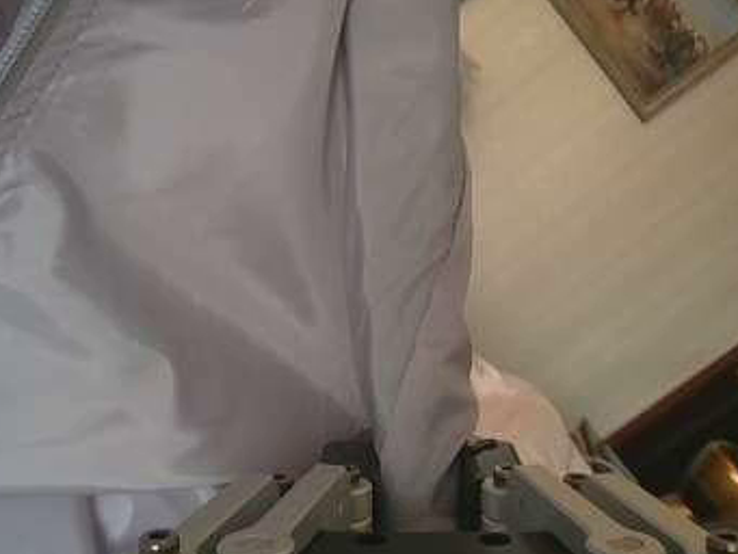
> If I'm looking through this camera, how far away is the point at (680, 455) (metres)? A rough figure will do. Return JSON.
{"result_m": 3.4}
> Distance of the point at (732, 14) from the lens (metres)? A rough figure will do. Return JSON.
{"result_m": 3.3}
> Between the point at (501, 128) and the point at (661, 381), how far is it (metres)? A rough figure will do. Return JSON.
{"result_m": 1.3}
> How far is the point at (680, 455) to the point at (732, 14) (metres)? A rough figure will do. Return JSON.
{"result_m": 1.8}
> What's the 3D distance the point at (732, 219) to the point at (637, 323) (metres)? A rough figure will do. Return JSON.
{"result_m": 0.6}
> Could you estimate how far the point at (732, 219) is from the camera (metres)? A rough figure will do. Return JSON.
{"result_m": 3.4}
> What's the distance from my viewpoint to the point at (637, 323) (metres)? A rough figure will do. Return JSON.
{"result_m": 3.6}
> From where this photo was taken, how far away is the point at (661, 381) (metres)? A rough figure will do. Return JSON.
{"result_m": 3.6}
